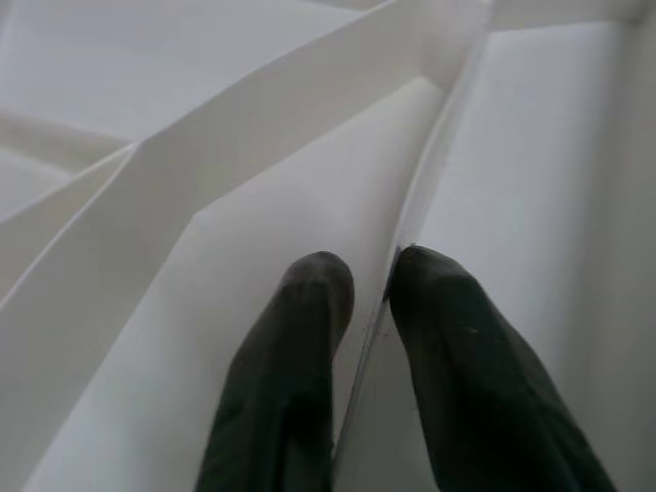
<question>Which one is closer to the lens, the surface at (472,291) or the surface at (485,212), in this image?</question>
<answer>the surface at (472,291)</answer>
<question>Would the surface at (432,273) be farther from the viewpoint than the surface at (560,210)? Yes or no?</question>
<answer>no</answer>
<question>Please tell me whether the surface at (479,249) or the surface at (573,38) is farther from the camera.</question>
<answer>the surface at (573,38)</answer>
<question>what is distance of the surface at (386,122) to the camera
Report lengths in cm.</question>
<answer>15.6 cm</answer>
